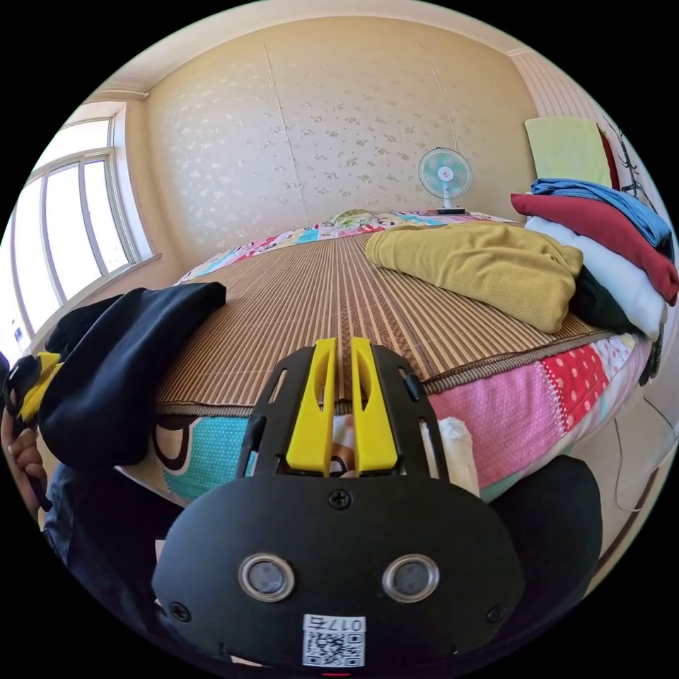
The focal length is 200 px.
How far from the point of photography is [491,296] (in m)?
0.185

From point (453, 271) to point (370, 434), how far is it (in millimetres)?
242

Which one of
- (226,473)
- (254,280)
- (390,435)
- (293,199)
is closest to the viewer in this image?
(390,435)

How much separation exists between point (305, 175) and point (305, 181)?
4.9 centimetres

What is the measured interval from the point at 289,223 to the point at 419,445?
1.802 metres

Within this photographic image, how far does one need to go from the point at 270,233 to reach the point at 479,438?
6.103ft

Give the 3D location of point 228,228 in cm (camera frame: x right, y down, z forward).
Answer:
(-101.1, -104.9, 142.3)

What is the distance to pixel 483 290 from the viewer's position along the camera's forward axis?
19.2 centimetres

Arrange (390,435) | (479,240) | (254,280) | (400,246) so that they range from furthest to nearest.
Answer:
1. (254,280)
2. (400,246)
3. (479,240)
4. (390,435)

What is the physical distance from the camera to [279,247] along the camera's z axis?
3.070ft

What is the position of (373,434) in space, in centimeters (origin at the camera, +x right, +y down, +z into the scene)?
(1.2, 3.2, 6.7)

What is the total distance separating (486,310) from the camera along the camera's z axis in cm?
19.5

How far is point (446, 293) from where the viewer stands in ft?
0.799

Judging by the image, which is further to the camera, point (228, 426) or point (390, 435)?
point (228, 426)

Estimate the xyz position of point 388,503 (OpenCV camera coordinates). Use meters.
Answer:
(0.013, 0.042, 0.043)

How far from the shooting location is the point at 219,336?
0.274 m

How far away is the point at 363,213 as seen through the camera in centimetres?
115.7

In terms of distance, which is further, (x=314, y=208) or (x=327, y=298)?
(x=314, y=208)

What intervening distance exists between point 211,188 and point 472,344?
2134 millimetres

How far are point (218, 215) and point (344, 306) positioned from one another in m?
1.890

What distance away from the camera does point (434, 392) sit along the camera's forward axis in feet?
0.454

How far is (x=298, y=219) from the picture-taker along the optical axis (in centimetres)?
142.8

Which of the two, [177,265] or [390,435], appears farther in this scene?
[177,265]
